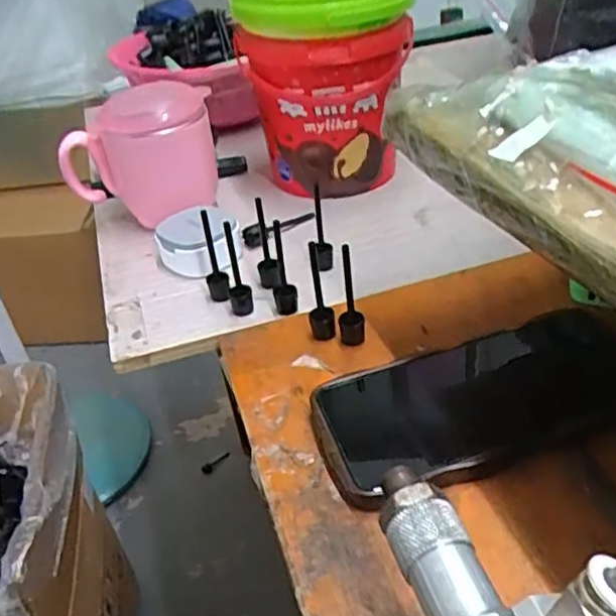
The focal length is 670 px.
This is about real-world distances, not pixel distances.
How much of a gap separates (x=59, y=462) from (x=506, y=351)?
1.545 ft

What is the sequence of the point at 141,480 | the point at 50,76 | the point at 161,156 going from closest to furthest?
1. the point at 161,156
2. the point at 141,480
3. the point at 50,76

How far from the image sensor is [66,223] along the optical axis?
1.43m

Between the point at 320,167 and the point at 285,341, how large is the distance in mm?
180

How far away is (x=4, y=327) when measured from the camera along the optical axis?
1163 millimetres

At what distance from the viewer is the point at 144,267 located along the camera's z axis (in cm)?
49.3

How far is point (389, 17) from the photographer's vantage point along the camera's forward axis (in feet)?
1.56

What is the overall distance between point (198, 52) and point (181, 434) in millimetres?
877

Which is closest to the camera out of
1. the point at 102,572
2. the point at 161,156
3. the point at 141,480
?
the point at 161,156

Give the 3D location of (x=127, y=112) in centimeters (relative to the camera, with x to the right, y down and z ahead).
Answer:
(-12.7, -13.7, 47.9)

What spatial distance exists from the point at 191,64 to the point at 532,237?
0.47 meters

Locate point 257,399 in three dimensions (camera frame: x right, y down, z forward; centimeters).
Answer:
(-2.7, 4.9, 36.2)

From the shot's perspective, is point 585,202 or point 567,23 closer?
point 585,202

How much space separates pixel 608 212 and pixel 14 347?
1170 mm

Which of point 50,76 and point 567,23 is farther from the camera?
point 50,76

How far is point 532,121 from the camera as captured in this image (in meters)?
0.26

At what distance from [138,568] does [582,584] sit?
44.95 inches

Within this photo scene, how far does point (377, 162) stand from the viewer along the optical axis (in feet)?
1.75

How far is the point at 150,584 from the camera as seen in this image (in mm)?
1156

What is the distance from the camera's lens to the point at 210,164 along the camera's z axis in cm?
55.4

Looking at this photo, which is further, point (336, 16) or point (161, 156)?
point (161, 156)

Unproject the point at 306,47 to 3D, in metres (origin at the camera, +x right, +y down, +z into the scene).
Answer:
(-0.001, -0.179, 0.464)

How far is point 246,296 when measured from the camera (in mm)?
427
